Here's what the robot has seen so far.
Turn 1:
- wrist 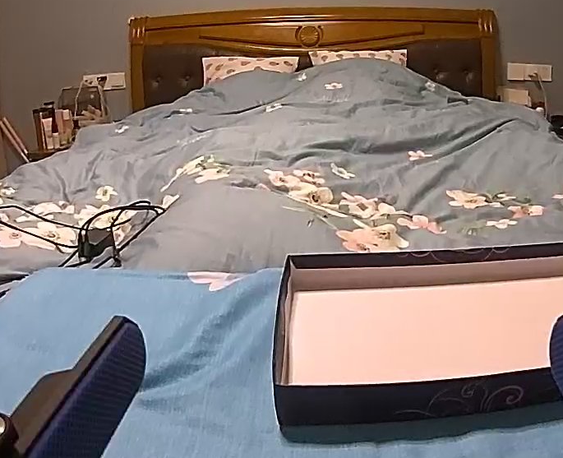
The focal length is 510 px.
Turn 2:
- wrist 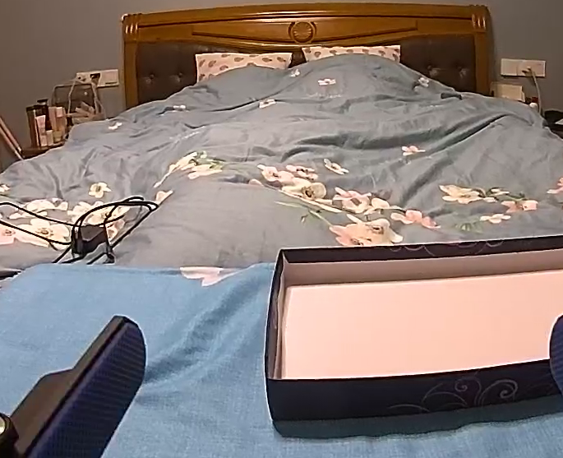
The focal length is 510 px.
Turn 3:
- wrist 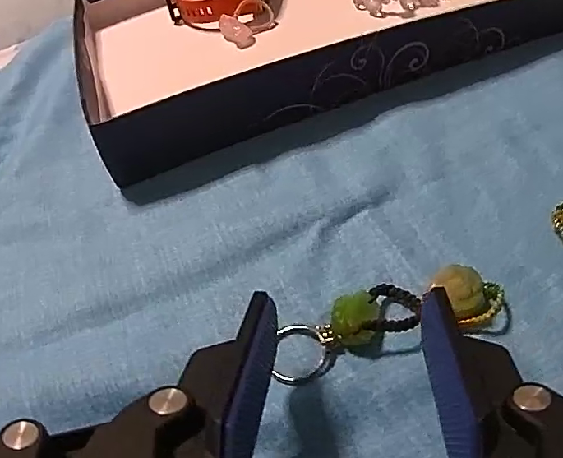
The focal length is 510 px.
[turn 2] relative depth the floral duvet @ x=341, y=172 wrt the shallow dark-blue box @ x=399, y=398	0.8 m
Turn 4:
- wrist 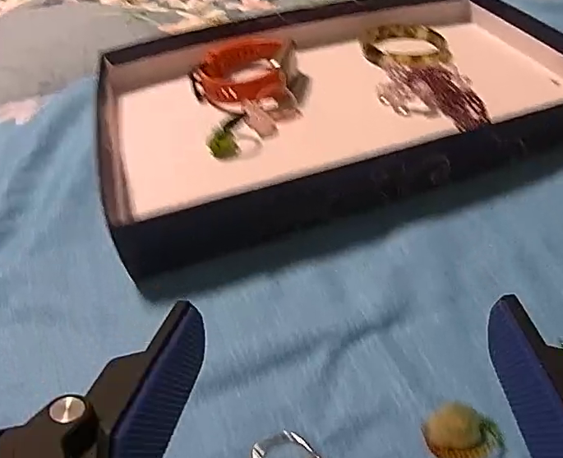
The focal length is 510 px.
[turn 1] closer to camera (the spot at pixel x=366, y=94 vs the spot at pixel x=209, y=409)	the spot at pixel x=209, y=409
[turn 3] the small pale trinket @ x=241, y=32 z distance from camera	0.3 m
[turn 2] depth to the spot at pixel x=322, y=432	0.3 m
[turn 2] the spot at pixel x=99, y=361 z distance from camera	0.1 m
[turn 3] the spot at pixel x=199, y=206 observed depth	0.2 m
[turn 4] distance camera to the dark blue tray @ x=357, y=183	0.2 m
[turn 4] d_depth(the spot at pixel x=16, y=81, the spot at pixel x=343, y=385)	0.3 m
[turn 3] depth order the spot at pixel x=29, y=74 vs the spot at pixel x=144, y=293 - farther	the spot at pixel x=29, y=74
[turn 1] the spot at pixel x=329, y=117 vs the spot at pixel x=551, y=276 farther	the spot at pixel x=329, y=117
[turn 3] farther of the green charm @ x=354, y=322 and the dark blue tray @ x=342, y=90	the dark blue tray
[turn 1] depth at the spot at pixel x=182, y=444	0.3 m
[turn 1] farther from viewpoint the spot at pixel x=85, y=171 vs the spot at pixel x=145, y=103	the spot at pixel x=145, y=103
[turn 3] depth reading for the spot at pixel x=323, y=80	0.2 m
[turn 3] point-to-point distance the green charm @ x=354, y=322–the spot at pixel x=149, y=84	0.2 m
